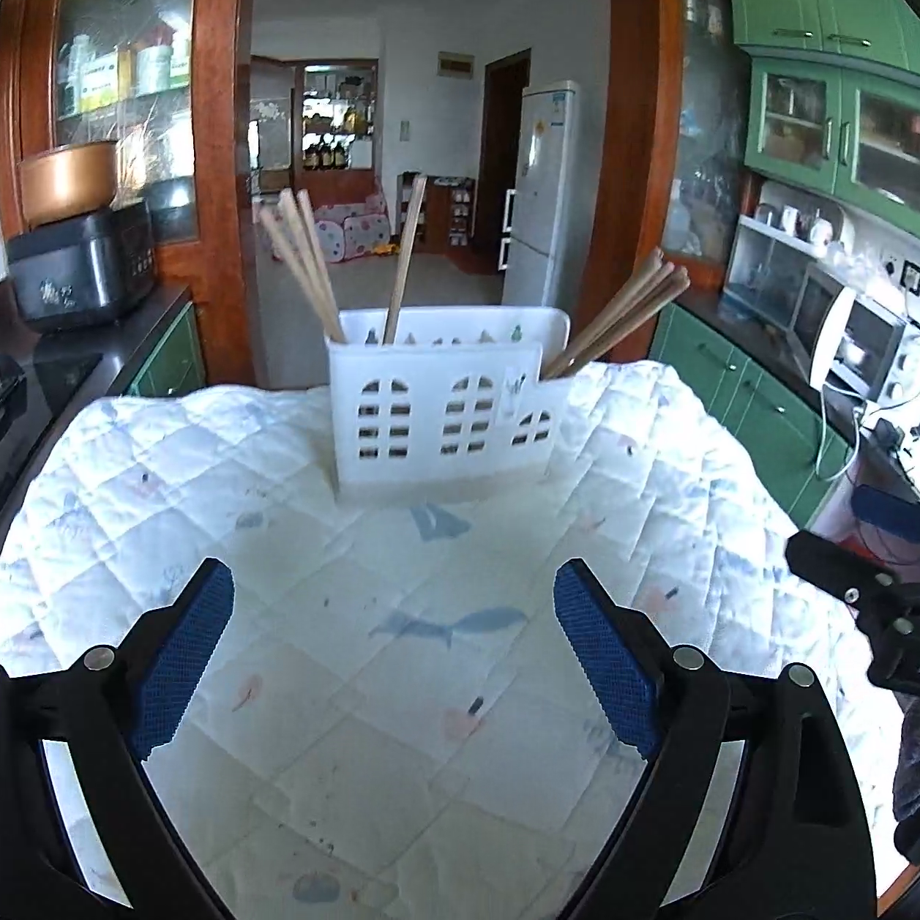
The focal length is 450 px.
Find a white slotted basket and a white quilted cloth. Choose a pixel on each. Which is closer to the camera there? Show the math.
White slotted basket: pixel (447, 413), depth ~ 32.5 cm
White quilted cloth: pixel (394, 739), depth ~ 21.7 cm
Comparison: 21.7 < 32.5
Answer: white quilted cloth
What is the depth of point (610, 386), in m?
0.525
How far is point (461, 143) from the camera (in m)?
3.656
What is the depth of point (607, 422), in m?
0.472
